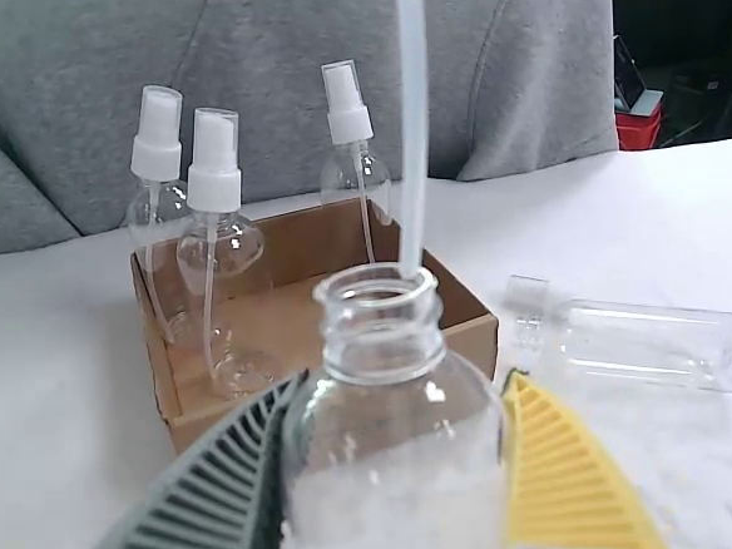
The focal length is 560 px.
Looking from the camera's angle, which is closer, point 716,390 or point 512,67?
point 716,390

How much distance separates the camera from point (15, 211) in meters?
0.485

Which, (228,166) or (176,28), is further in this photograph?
(176,28)

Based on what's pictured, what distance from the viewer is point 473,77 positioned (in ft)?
1.642

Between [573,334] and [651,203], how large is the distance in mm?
191

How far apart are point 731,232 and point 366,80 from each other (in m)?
0.308

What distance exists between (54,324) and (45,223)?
0.406 feet

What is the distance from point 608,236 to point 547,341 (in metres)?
0.143

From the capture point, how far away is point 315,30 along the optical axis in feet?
1.454

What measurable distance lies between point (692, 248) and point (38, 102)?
1.629ft

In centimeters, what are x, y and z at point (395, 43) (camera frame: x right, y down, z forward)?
(2.4, -19.0, 46.8)

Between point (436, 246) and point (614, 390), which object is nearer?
point (614, 390)

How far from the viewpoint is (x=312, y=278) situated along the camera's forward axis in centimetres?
42.2

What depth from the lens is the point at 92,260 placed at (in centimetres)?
48.9

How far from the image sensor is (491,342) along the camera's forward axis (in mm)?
297

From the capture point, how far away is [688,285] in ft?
1.240

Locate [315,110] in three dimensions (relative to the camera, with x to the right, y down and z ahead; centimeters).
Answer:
(-4.3, -13.8, 47.9)

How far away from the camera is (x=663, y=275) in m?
0.391

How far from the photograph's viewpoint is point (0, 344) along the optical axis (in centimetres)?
41.0

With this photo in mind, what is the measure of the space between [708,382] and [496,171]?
1.024 ft

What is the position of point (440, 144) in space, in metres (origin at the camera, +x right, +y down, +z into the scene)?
(0.072, -0.126, 0.550)
